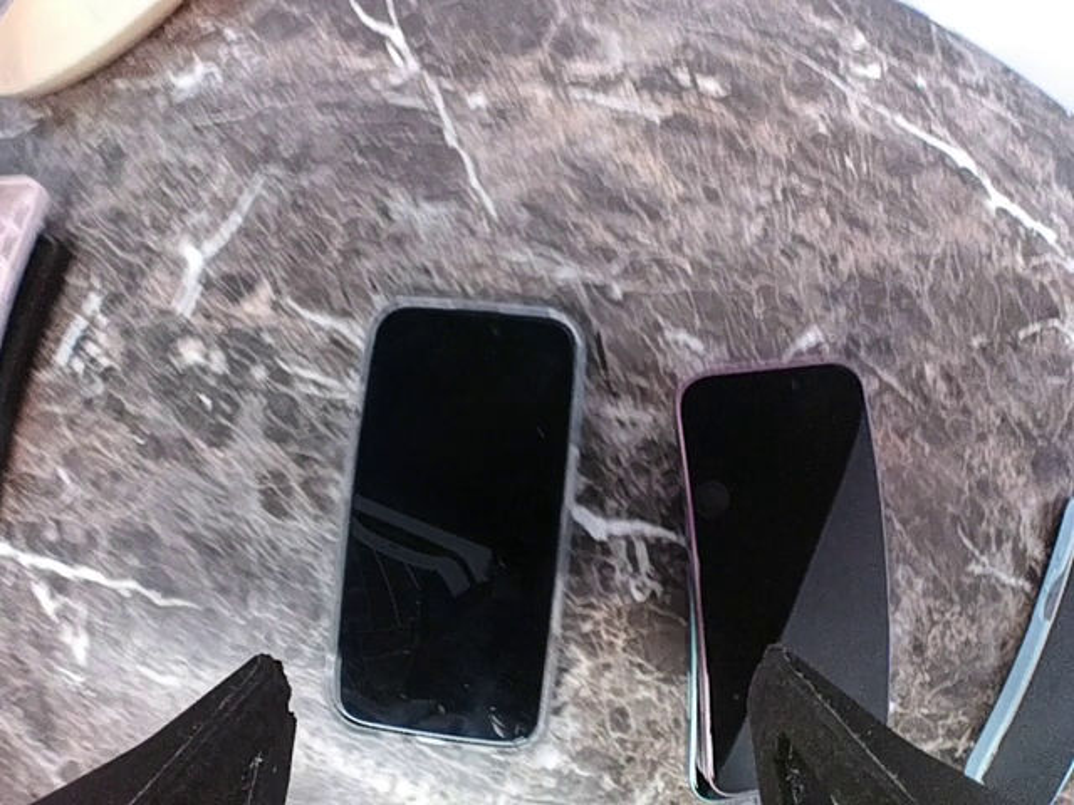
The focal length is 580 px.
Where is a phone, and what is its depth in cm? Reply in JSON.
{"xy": [457, 545], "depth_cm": 18.0}
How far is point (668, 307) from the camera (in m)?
0.207
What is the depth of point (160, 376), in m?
0.201
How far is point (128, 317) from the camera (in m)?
0.207
